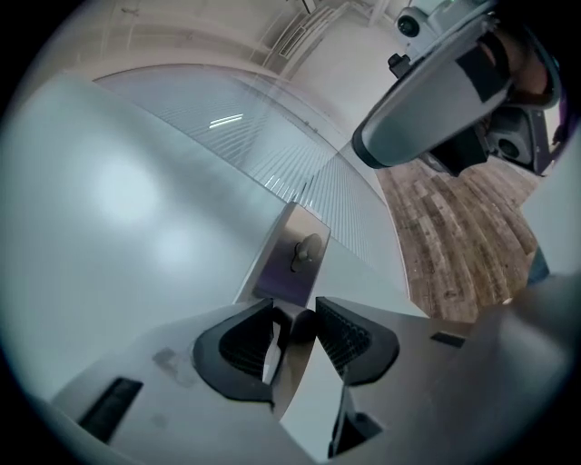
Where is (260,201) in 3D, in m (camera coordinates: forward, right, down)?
(0.355, -0.085, -0.080)

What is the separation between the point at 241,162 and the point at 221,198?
0.526ft

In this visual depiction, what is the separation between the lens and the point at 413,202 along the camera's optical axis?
101.7 cm

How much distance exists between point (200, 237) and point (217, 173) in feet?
0.559

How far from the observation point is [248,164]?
386 millimetres

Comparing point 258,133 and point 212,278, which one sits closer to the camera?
point 212,278

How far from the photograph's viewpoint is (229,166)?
0.337 metres

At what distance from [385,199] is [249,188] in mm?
1526

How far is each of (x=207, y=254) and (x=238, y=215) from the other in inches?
4.24

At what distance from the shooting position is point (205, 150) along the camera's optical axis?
310mm

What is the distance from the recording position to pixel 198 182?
10.41 inches

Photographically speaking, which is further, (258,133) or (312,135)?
(312,135)

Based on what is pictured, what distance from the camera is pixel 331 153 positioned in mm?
928

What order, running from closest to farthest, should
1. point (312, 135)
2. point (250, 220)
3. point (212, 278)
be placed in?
point (212, 278) → point (250, 220) → point (312, 135)

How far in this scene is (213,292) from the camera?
8.35 inches

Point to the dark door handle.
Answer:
(303, 325)

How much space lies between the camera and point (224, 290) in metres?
0.225

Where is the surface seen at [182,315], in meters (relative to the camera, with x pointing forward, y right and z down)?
(0.165, -0.180, 0.137)

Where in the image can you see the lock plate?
[292, 262]
